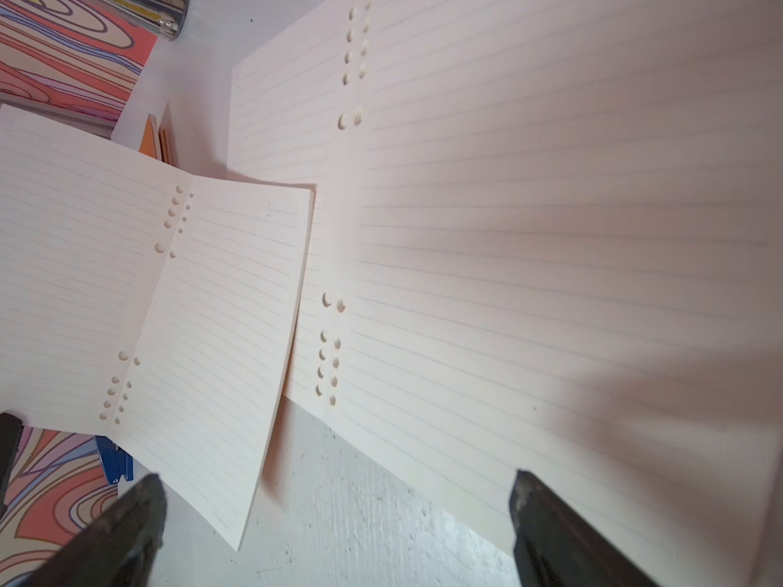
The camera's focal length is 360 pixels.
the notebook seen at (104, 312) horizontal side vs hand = left
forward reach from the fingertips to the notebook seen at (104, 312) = 7.5 inches
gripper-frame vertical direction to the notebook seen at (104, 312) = down
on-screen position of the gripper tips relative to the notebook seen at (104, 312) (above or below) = below
